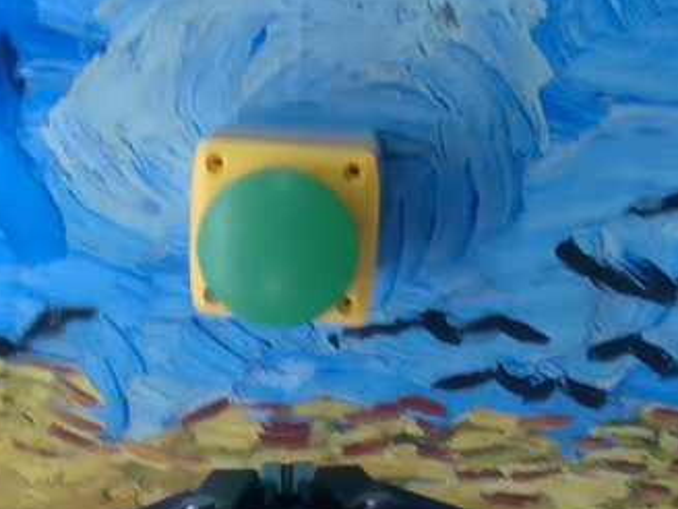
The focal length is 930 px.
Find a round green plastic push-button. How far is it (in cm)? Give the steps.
Pixel: (278, 232)
Opposite edges: (197, 248), (356, 248)
Size in the image = 356 − 197 = 159 px
Actual size ≈ 5.9 cm
Distance = focal length × actual size / size in the image = 930 × 5.9 / 159 = 34.5 cm
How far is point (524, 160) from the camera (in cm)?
41.1
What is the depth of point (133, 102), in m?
0.422
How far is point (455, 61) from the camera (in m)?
0.405
